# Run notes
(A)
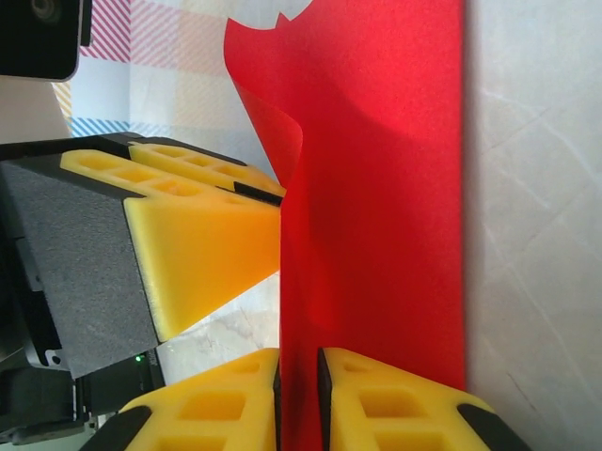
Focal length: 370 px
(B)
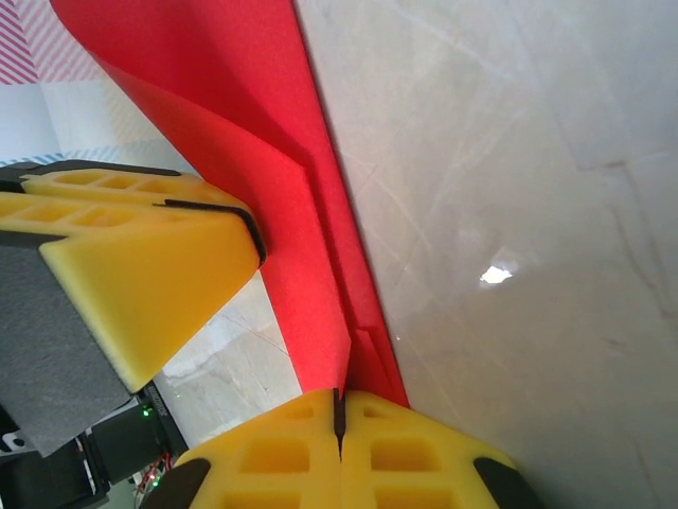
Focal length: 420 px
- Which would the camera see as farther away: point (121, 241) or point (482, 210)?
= point (121, 241)
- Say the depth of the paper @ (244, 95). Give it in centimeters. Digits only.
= 8
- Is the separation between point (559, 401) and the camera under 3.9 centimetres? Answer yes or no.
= no
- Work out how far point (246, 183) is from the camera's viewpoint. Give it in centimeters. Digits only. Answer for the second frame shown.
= 10
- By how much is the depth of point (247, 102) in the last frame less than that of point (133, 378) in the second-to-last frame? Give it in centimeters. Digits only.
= 31
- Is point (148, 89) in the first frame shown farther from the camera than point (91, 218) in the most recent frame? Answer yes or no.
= yes
